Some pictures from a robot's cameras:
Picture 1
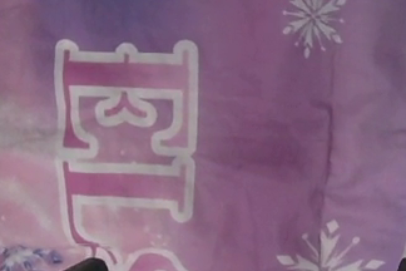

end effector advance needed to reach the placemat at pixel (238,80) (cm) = 12.8
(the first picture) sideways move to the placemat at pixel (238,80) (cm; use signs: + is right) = -0.8
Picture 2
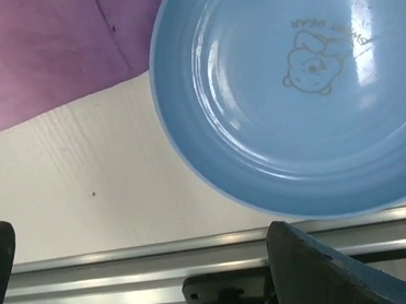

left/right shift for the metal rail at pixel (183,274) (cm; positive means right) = 3.3
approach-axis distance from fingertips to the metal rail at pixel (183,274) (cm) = 8.8
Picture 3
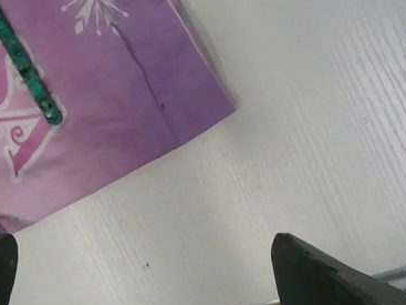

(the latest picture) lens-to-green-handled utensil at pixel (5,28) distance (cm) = 35.7
